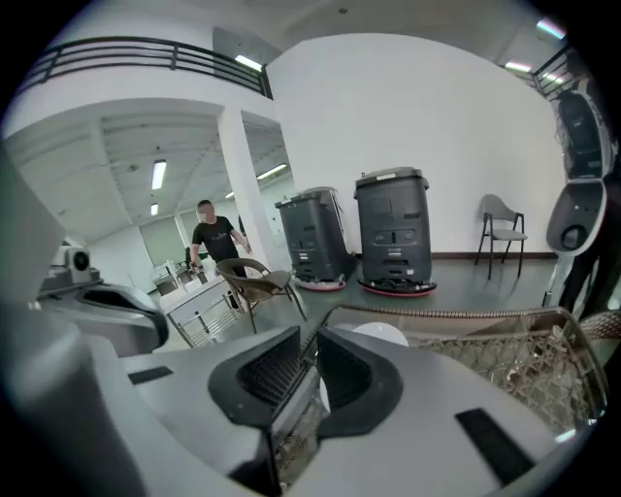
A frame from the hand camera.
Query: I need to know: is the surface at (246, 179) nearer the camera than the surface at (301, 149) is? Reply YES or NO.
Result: YES
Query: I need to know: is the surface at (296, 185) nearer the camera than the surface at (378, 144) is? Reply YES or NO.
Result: NO
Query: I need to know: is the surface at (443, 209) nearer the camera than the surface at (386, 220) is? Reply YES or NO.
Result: NO
